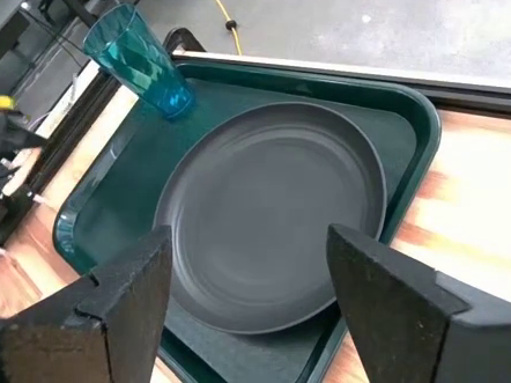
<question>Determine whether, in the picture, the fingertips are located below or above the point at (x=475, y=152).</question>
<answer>The fingertips appear below the point at (x=475, y=152) in the picture.</answer>
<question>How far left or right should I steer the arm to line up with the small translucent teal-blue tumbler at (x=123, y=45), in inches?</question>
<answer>For the small translucent teal-blue tumbler at (x=123, y=45): 5 in left.</answer>
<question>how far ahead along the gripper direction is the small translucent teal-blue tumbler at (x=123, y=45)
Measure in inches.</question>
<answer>About 16 in along the axis.</answer>
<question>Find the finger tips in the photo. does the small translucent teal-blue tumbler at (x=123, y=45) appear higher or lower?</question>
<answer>In the photo, the small translucent teal-blue tumbler at (x=123, y=45) appears higher than the finger tips.</answer>
